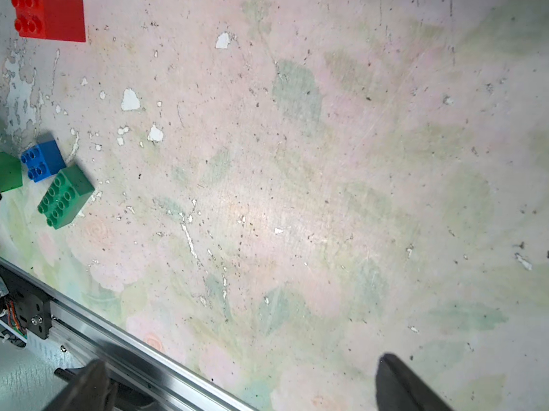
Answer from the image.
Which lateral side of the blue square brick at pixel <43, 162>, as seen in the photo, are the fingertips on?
Right.
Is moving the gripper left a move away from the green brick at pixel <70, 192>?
No.
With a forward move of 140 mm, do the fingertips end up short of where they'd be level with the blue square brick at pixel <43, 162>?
Yes.
